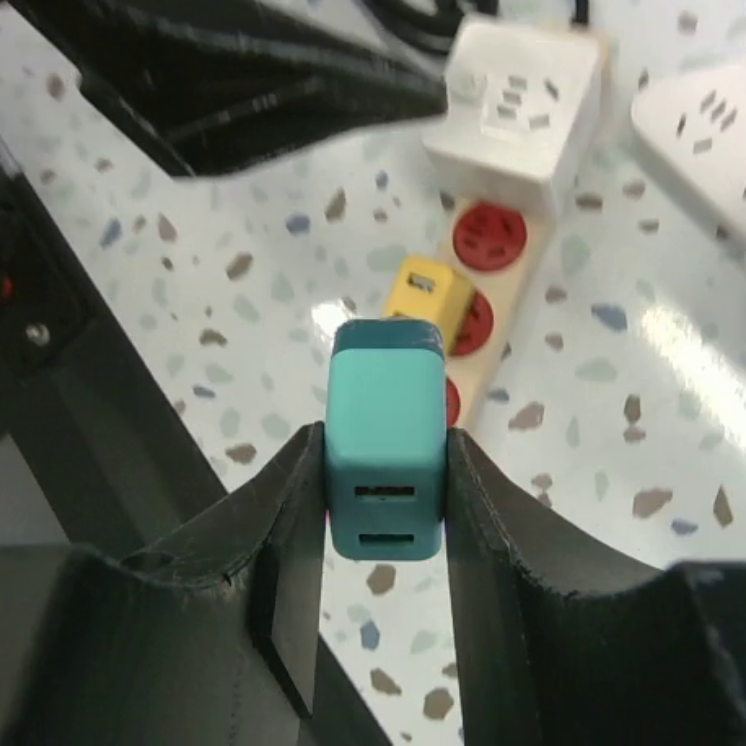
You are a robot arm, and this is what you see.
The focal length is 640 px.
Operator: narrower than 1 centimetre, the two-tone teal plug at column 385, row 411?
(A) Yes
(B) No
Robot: (B) No
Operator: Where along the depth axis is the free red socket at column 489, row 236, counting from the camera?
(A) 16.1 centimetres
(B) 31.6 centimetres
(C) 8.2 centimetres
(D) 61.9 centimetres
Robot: (B) 31.6 centimetres
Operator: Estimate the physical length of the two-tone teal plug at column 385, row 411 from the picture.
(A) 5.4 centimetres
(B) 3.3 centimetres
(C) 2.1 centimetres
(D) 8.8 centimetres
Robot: (A) 5.4 centimetres
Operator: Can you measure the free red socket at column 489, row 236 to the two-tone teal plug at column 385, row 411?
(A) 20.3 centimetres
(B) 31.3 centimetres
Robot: (A) 20.3 centimetres
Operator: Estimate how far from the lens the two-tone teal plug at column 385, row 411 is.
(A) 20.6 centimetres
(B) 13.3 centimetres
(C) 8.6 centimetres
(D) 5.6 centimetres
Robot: (B) 13.3 centimetres
